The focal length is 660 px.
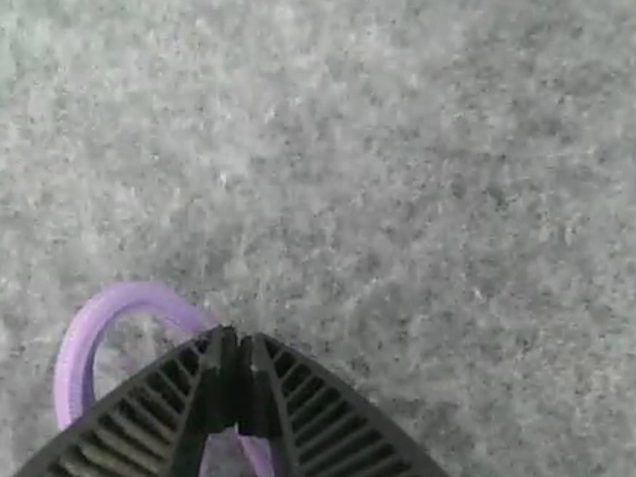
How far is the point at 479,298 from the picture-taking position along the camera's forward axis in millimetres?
143

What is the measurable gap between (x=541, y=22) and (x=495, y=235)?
5.2cm

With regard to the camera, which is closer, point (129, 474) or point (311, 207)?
point (129, 474)

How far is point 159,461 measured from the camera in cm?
9.4

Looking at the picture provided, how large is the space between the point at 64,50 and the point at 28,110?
0.054 ft

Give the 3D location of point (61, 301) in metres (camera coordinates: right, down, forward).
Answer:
(-0.055, 0.014, 0.140)

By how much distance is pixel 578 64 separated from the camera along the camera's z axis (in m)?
0.154

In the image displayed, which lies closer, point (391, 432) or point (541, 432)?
point (391, 432)

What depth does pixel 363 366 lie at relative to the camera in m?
0.140

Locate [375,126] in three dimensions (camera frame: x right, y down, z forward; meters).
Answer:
(0.013, -0.026, 0.150)

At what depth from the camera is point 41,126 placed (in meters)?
0.148

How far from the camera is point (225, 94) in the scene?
0.493 feet

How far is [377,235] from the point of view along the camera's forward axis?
0.145m

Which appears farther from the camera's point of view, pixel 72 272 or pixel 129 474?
pixel 72 272

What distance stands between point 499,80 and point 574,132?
2.0 centimetres

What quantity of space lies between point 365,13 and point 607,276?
0.080m

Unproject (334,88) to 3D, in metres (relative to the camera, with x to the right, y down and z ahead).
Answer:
(0.004, -0.035, 0.151)

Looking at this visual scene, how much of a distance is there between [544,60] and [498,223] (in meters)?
0.041

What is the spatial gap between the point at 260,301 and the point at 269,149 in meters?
0.034

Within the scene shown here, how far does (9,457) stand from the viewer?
134 millimetres

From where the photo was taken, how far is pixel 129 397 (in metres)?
0.106
